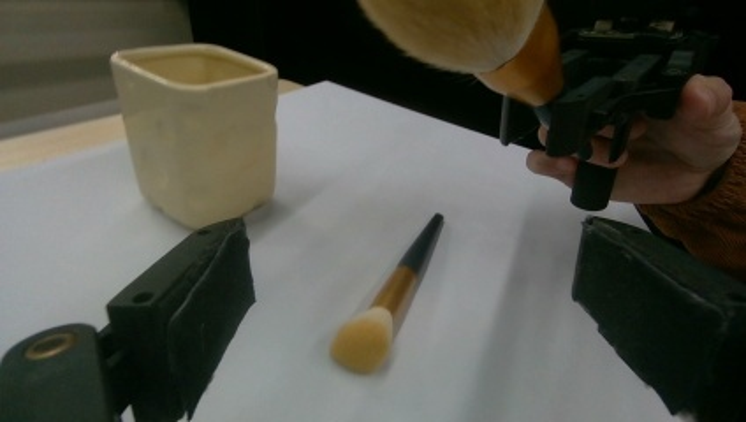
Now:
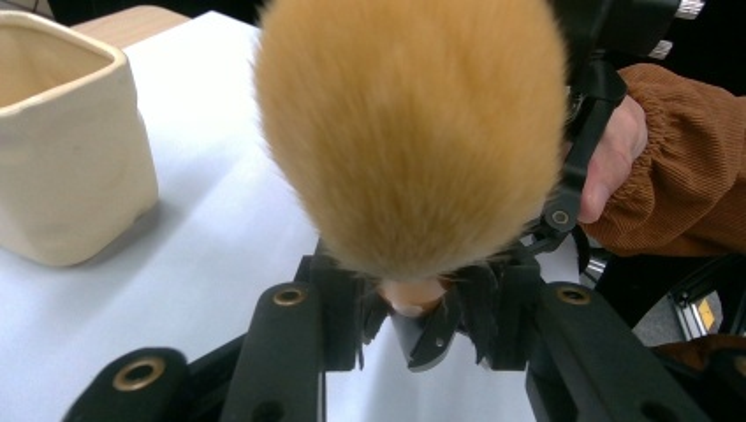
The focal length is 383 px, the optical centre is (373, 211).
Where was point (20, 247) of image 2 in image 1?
[174, 208]
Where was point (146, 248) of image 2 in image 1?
[260, 229]
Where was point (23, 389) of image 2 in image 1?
hidden
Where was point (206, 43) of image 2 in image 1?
[320, 100]
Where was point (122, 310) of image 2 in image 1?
hidden
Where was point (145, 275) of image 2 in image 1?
[256, 247]
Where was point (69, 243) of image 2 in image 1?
[208, 208]
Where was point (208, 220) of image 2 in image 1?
[310, 217]
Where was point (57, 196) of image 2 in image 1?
[211, 162]
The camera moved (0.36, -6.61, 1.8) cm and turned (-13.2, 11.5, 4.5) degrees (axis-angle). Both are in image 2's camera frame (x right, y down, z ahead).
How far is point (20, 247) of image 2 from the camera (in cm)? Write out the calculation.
Match in image 1: (174, 208)
Lens distortion: small
Corrected for the turn = (174, 208) rotated by (13.2, -11.5, -4.5) degrees = (53, 133)
Disparity in y = 133 - 247 = -114 px
Pixels from centre = 133 - 211 = -78 px
Depth = (focal length * move down - pixels from centre * move ahead) / disparity = (383 * (-6.61) - (-78) * 1.8) / (-114) = (-2531.63 - (-140.4)) / (-114) = -2391.23 / (-114) = 21.0 cm
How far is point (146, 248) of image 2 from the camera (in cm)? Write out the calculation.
Match in image 1: (260, 229)
Lens distortion: small
Corrected for the turn = (260, 229) rotated by (13.2, -11.5, -4.5) degrees = (166, 151)
Disparity in y = 151 - 248 = -97 px
Pixels from centre = 151 - 211 = -60 px
Depth = (focal length * move down - pixels from centre * move ahead) / disparity = (383 * (-6.61) - (-60) * 1.8) / (-97) = (-2531.63 - (-108)) / (-97) = -2423.63 / (-97) = 25.0 cm
